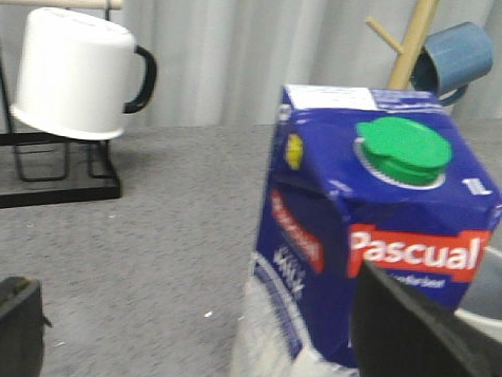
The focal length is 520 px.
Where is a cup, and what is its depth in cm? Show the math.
Location: (76, 54)
Endpoints: (72, 138), (98, 18)
Apparent size = sqrt((98 - 72)**2 + (138 - 18)**2) = 123 px
True size ~ 9.7 cm
Depth = focal length * true size / apparent size = 520 * 9.7 / 123 = 41.0 cm
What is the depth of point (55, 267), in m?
0.41
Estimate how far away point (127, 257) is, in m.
0.43
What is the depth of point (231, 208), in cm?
52.3
